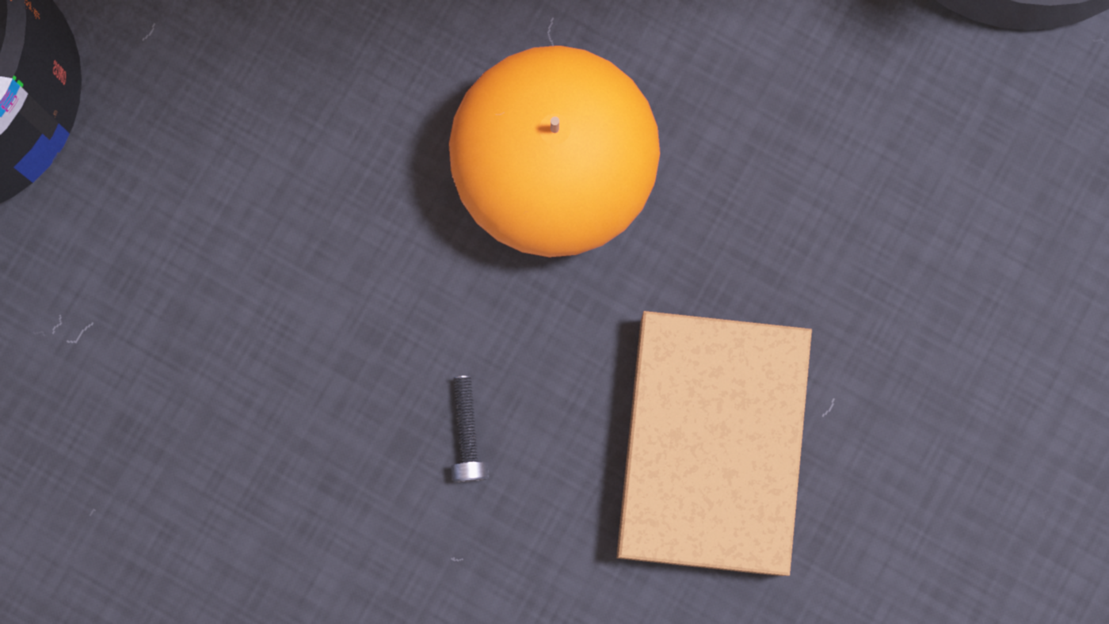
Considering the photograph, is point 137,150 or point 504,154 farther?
point 137,150

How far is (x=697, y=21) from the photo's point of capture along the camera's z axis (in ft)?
2.103

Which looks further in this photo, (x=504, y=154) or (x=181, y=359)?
(x=181, y=359)

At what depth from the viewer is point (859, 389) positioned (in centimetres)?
62.4

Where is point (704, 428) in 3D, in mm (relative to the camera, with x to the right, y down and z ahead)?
(46, 35, 602)

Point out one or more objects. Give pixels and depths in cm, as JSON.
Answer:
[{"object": "bolt", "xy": [466, 435], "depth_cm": 61.4}]

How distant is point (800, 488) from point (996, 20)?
16.2cm

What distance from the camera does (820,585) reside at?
0.616 m

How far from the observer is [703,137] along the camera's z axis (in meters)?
0.636

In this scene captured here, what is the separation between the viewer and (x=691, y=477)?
0.600 metres

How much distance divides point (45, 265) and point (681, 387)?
20.6 centimetres

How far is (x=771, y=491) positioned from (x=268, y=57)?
212 mm

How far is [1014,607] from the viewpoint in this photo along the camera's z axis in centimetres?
61.5

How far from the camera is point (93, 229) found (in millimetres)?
630

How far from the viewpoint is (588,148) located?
0.576m

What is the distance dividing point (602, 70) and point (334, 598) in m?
0.183

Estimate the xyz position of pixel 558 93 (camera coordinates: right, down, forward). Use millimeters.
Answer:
(1, -64, 578)
